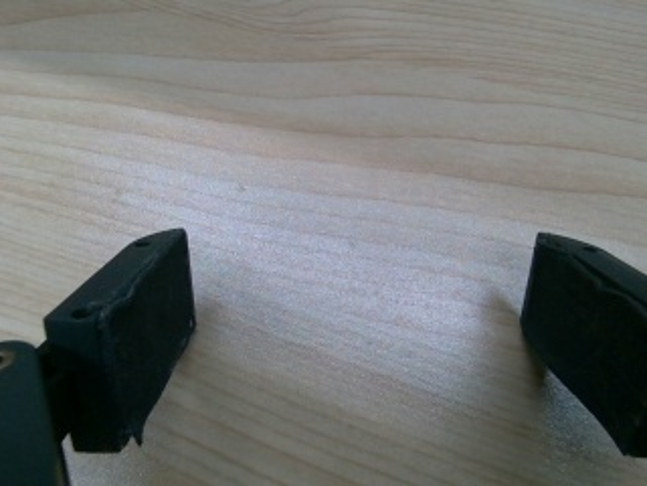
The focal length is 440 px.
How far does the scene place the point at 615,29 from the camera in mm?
152

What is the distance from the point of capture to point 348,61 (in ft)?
0.468

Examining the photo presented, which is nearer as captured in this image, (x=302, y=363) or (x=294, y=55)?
(x=302, y=363)

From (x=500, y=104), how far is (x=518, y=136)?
0.013m

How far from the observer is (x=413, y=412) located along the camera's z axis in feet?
0.308

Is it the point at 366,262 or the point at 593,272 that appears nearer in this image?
the point at 593,272

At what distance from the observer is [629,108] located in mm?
135

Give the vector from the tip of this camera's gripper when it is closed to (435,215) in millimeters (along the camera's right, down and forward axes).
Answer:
(21, -14, 4)

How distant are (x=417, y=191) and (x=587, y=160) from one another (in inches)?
2.01

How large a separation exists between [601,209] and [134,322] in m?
0.117

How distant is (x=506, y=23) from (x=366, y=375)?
13.1cm

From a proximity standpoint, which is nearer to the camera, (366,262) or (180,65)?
(366,262)

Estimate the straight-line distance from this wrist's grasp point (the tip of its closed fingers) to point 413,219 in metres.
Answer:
0.020

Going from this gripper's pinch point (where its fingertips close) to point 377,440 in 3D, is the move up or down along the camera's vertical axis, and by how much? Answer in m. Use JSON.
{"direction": "down", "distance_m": 0.035}

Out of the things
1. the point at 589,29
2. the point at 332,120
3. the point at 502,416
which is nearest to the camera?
the point at 502,416

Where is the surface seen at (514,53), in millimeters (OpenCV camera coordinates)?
(64, -63, 145)

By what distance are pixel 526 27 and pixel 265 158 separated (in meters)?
0.104

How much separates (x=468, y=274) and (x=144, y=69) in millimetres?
117

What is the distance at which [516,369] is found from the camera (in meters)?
0.098

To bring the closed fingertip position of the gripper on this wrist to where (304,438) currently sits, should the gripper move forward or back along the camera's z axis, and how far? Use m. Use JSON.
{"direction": "back", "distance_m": 0.021}

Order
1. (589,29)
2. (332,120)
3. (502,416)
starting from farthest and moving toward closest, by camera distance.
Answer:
(589,29) > (332,120) > (502,416)

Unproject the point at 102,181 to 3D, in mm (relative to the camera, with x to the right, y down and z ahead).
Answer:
(-61, -17, 120)

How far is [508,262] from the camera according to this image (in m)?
0.110

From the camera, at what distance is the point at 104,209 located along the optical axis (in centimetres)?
11.6

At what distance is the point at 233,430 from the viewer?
0.092m

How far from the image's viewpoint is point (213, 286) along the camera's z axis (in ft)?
0.350

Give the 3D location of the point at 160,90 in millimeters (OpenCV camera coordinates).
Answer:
(-51, -48, 136)
